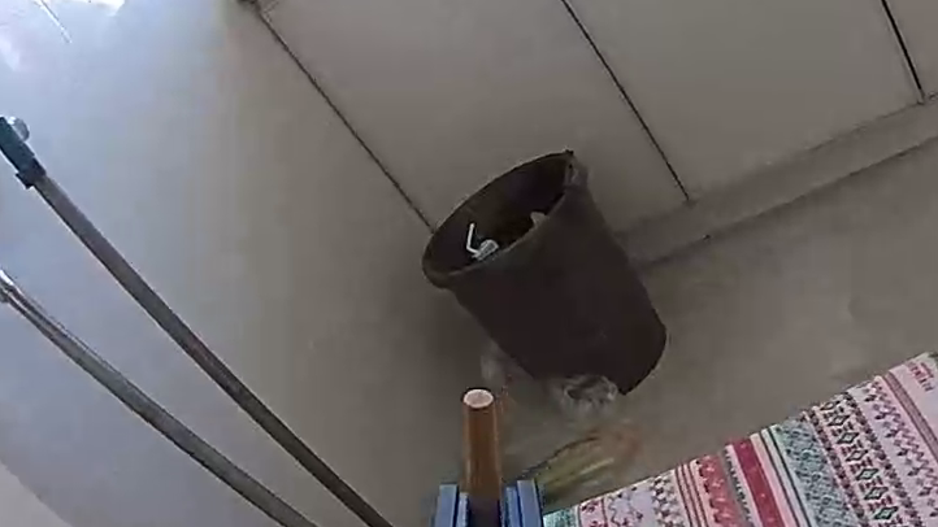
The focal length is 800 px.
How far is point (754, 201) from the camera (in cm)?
120.8
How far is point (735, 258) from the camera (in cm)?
120.4
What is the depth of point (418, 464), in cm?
108.8
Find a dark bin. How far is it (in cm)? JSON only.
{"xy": [563, 304], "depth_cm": 104.5}
